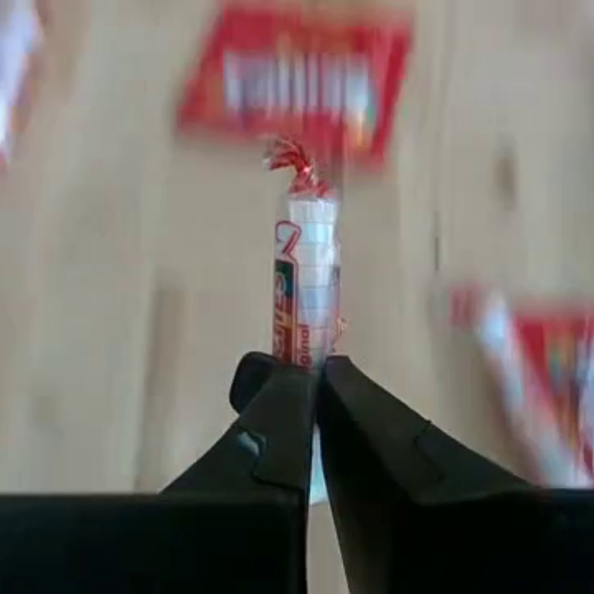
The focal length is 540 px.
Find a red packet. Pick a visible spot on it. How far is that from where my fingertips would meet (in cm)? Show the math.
Where the fingertips would meet: pixel (326, 387), depth ~ 10.9 cm
Red packet: pixel (299, 75), depth ~ 21.8 cm
Ahead = object depth - fingertip depth = 21.8 - 10.9 = 10.9 cm
Right of the fingertips ~ 0.0 cm
Down from the fingertips ~ -10.8 cm
Distance = sqrt(ahead**2 + right**2 + down**2) = sqrt(10.9**2 + 0.0**2 + (-10.8)**2) = 15.3 cm
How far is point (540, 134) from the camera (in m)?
0.206
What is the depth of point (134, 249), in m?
0.196
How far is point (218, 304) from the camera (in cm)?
18.8
